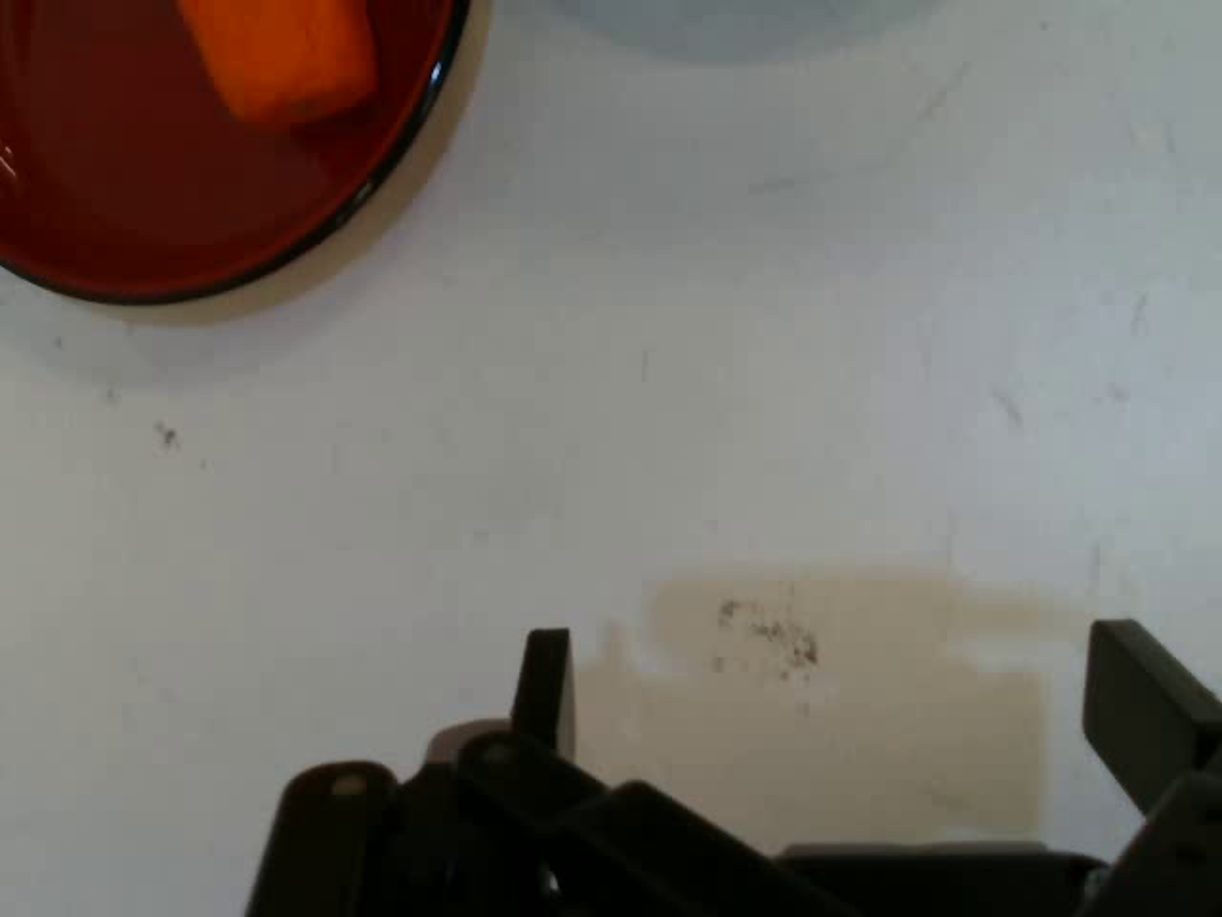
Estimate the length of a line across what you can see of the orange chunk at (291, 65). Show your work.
True span ≈ 5.5 cm
Endpoints: (205, 65), (377, 65)
Span in the image = 377 - 205 = 172 px
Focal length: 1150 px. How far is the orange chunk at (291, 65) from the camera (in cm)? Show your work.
Depth = focal length × true span / span in the image = 1150 × 5.5 / 172 = 36.8 cm
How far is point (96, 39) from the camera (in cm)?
44.8
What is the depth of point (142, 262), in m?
0.420
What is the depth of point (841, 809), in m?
0.374
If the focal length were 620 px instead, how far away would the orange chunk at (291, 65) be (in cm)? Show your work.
Depth = focal length × true span / span in the image = 620 × 5.5 / 172 = 19.8 cm
